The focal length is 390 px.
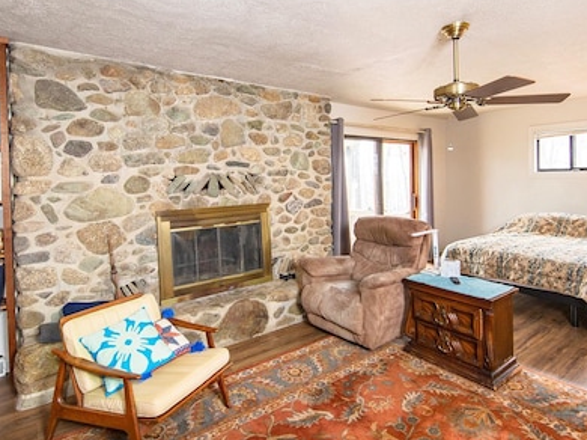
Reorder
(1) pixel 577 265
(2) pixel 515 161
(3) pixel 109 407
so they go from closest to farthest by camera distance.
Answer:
(3) pixel 109 407 < (1) pixel 577 265 < (2) pixel 515 161

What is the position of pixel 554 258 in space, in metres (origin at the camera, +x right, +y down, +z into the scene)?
(2.59, 0.37, 3.62)

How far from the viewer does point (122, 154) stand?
3269 millimetres

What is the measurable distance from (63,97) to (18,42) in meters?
0.42

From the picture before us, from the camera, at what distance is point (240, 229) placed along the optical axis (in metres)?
3.97

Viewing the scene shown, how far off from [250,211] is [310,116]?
4.39 ft

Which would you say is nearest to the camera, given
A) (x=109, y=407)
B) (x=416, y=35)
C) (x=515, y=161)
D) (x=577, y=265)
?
(x=109, y=407)

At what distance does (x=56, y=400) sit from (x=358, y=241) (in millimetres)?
2809

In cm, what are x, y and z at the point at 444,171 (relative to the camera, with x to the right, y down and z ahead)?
(267, -87, 650)

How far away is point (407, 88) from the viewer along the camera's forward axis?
13.2 feet

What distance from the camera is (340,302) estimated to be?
11.2 ft

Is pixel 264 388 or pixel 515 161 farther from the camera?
pixel 515 161

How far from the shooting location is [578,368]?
109 inches

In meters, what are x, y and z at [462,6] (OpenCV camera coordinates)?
(1.00, -1.25, 2.12)

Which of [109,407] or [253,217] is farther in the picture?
[253,217]

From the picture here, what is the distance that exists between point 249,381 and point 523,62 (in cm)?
346

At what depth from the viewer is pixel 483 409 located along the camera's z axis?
92.4 inches

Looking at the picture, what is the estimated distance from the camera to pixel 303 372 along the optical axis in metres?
2.92

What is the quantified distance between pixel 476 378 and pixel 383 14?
247 centimetres

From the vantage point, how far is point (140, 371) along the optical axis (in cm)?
219

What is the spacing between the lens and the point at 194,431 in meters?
2.35

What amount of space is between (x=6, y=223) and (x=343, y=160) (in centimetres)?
331
